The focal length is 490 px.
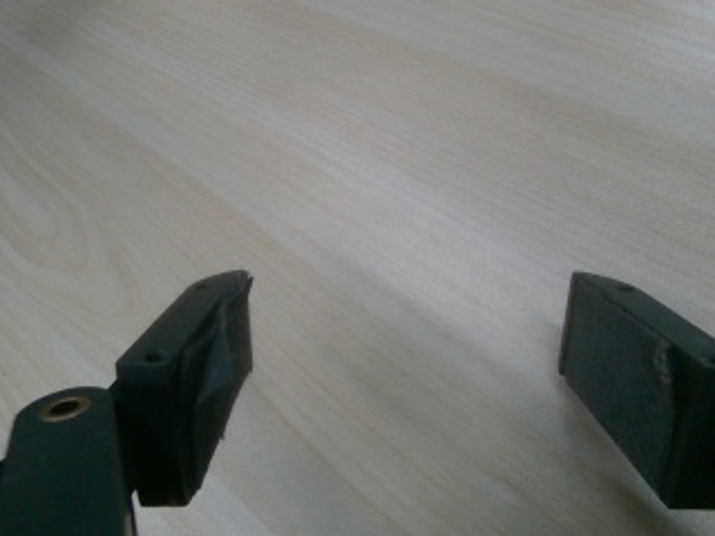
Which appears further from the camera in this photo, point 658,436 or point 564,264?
point 564,264

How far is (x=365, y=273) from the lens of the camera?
140 mm

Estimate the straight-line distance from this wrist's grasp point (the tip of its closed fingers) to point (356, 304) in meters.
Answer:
0.027

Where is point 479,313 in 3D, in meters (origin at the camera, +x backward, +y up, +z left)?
(-0.126, -0.012, -0.032)

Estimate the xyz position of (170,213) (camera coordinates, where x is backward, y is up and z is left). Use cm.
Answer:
(-17.1, 1.9, 6.6)

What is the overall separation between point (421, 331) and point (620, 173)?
6.8 centimetres

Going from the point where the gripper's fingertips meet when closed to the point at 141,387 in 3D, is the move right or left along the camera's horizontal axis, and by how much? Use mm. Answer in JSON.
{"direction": "left", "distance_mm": 39}

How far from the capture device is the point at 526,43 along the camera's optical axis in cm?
15.3

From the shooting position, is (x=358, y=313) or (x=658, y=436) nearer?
(x=658, y=436)

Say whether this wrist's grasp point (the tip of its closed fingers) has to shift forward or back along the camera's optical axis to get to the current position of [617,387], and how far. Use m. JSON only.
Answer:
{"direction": "back", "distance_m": 0.034}

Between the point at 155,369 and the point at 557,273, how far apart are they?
0.324 feet

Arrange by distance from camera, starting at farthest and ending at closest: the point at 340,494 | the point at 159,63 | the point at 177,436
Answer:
the point at 159,63, the point at 340,494, the point at 177,436

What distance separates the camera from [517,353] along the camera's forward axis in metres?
0.120

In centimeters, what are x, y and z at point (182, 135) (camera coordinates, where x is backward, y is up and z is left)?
(-18.5, 5.1, 6.7)

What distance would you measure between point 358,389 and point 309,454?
0.82 inches

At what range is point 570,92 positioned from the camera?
142 mm

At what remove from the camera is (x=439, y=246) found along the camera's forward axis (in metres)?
0.136

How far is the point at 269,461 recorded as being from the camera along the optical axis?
128mm

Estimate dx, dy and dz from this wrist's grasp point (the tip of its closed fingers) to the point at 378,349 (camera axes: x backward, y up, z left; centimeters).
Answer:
(-1.8, -1.5, 0.4)

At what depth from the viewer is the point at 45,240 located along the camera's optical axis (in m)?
0.186

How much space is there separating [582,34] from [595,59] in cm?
1.1

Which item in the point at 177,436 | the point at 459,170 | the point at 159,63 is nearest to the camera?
the point at 177,436

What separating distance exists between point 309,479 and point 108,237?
11.4 centimetres

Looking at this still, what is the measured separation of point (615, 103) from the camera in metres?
0.136

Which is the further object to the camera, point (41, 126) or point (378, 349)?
point (41, 126)

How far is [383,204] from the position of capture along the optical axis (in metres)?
0.147

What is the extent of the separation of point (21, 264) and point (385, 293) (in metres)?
0.145
